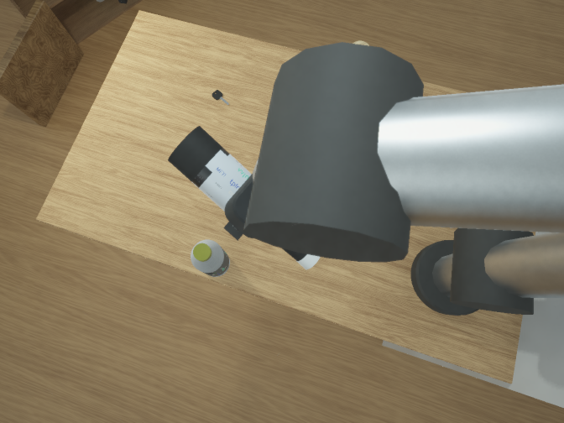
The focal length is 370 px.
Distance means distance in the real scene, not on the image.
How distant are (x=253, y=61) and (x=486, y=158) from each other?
0.781m

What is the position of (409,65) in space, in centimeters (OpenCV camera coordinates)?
(8.0, -9.3, 23.9)

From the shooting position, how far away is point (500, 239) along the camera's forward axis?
1.858 feet

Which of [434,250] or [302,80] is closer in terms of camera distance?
[302,80]

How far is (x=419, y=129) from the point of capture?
8.31 inches

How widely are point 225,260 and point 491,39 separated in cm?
193.9

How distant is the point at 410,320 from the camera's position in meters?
0.735

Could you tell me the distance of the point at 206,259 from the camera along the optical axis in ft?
1.994

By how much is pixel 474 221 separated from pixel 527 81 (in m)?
2.053

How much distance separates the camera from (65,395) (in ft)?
4.740

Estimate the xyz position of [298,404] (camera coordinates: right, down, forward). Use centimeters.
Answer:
(6.0, 76.6, 146.3)

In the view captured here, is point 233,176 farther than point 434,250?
No

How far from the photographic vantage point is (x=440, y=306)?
709 mm

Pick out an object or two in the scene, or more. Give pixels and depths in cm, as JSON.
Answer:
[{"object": "bottle", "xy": [210, 258], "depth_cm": 62.5}]

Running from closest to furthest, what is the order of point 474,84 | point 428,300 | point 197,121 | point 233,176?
point 233,176 → point 428,300 → point 197,121 → point 474,84

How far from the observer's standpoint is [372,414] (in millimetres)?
1461

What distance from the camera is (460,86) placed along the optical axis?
184.3 cm

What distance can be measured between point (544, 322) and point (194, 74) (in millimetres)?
877
